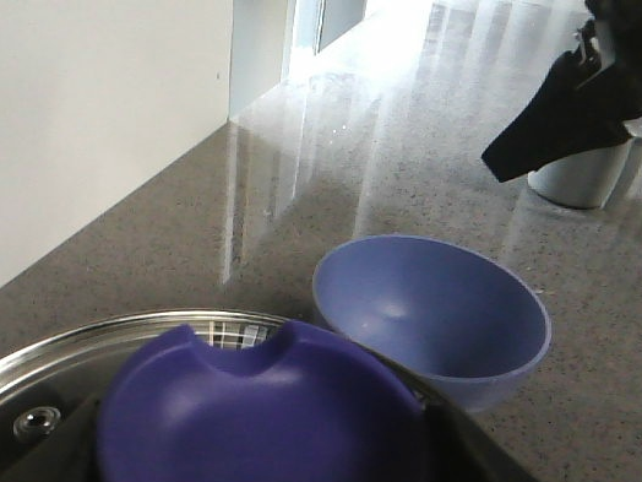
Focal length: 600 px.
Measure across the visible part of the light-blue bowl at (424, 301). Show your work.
Physical size: about 14.9 cm
Opposite edges: (333, 250), (535, 367)
Size in the image = sqrt((535 - 333)^2 + (367 - 250)^2) = 233 px
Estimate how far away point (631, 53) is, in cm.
28.9
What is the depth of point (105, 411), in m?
0.095
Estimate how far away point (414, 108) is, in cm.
86.1
